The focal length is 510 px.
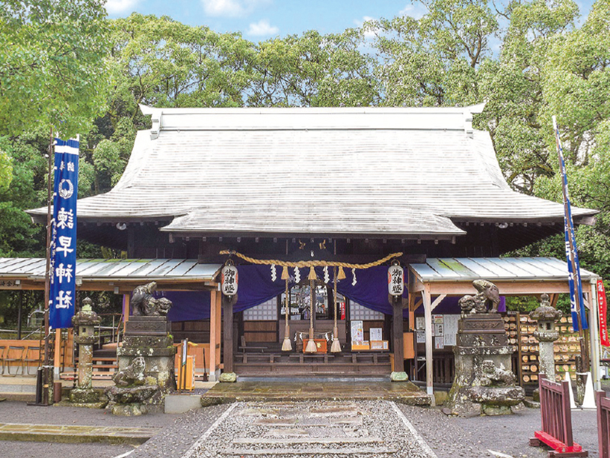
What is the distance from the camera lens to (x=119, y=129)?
23.8 meters

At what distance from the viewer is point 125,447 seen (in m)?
7.63

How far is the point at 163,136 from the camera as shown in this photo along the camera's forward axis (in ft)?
54.5

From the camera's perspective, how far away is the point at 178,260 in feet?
41.5

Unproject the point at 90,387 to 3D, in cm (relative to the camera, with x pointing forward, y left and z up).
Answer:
(1025, 429, -316)

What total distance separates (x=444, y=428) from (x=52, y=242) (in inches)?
313

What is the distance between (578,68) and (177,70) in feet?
55.9

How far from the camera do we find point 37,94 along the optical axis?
827 centimetres

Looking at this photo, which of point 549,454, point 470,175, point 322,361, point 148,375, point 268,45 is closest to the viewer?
point 549,454

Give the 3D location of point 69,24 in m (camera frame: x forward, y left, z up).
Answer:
(8.86, 4.06, 3.52)

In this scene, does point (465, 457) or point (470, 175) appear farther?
point (470, 175)

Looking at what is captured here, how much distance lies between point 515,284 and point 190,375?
708cm

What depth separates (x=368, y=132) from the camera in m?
16.6

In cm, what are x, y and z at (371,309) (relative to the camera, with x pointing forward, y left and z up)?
(1258, -167, -200)

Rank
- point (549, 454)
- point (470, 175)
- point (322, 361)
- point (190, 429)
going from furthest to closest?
point (470, 175) → point (322, 361) → point (190, 429) → point (549, 454)

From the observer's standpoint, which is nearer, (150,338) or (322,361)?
(150,338)

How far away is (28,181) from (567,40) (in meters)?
21.5

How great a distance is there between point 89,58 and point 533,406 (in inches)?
409

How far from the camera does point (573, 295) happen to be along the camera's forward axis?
9562mm

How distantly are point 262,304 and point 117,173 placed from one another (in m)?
12.4

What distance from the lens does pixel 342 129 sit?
54.8 ft

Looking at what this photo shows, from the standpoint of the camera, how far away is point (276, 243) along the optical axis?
40.0ft

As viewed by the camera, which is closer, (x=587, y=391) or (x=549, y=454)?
(x=549, y=454)
